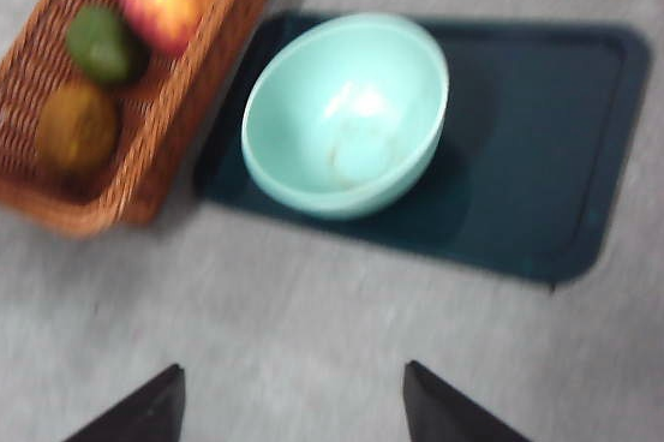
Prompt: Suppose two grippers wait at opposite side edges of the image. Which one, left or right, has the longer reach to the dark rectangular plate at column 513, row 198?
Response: Left

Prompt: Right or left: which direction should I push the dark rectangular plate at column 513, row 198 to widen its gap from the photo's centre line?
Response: Right

